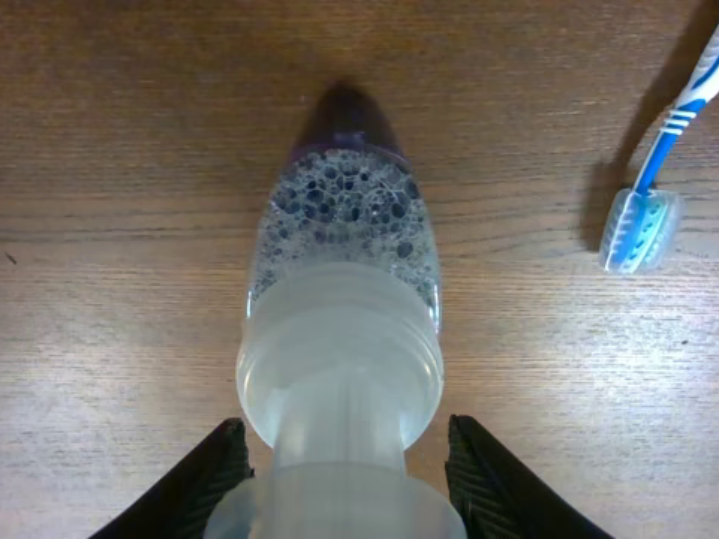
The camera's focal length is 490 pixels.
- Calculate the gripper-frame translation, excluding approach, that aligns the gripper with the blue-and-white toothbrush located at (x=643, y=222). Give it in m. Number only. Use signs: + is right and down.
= 0.117, -0.004
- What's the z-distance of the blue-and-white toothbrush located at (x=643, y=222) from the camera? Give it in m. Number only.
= 0.195
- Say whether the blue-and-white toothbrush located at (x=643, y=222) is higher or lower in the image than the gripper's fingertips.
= higher
